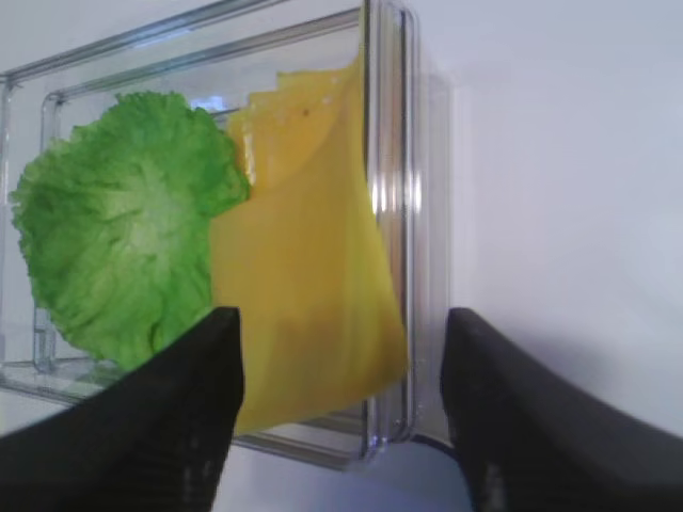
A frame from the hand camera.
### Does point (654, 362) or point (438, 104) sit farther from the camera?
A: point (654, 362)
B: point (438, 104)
B

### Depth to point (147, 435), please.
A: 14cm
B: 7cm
B

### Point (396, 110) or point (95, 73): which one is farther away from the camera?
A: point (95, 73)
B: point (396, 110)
A

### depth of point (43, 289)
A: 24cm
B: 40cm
A

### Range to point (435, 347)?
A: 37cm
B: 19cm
B

